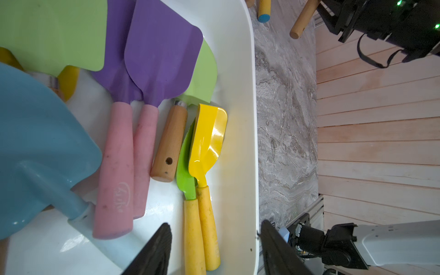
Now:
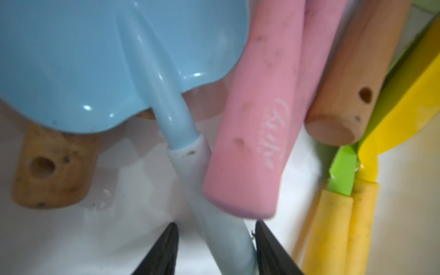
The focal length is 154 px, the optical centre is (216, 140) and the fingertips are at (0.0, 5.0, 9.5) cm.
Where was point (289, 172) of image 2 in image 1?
[161, 199]
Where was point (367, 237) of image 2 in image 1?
[210, 216]
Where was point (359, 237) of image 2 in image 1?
[207, 217]
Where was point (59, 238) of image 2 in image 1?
out of view
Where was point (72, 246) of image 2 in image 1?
out of view
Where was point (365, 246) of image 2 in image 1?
[211, 221]
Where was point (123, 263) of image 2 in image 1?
out of view
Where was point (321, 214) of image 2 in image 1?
[185, 213]
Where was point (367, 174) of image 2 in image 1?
[201, 183]
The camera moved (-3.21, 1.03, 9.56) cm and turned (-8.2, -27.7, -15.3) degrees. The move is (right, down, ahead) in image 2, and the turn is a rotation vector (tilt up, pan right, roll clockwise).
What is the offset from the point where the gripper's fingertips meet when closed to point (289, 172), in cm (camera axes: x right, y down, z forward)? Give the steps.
Same point in image 1: (161, 199)
Lens distortion: small
With the camera's turn undone = (161, 199) rotated by (8.2, 27.7, 15.3) degrees = (228, 167)
Shift in x = 228 - 289 = -61 px
Pixels from centre = 228 - 216 = 12 px
Depth = (focal length * move right - pixels from centre * move ahead) / shift = (154 * (-3.21) - 12 * 9.56) / (-61) = (-494.34 - 114.72) / (-61) = -609.06 / (-61) = 10.0 cm
Right of the camera ≈ 4.7 cm
Down from the camera ≈ 1.9 cm
From the fingertips = (right, down, depth) - fingertips = (4.7, 1.9, 10.0) - (0.0, 5.0, 9.5) = (4.7, -3.1, 0.5) cm
Between the fingers? no
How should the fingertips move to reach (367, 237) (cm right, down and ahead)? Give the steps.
Same point in image 1: (210, 216)
Lens distortion: small
With the camera's turn undone = (210, 216) rotated by (8.2, 27.7, 15.3) degrees = (268, 200)
Shift in x = 268 - 367 = -99 px
Pixels from centre = 268 - 216 = 52 px
Depth = (focal length * move right - pixels from centre * move ahead) / shift = (154 * (-3.21) - 52 * 9.56) / (-99) = (-494.34 - 497.12) / (-99) = -991.46 / (-99) = 10.0 cm
Right of the camera ≈ 9.9 cm
Down from the camera ≈ 5.9 cm
From the fingertips = (right, down, depth) - fingertips = (9.9, 5.9, 10.0) - (0.0, 5.0, 9.5) = (9.9, 0.9, 0.5) cm
Between the fingers? no
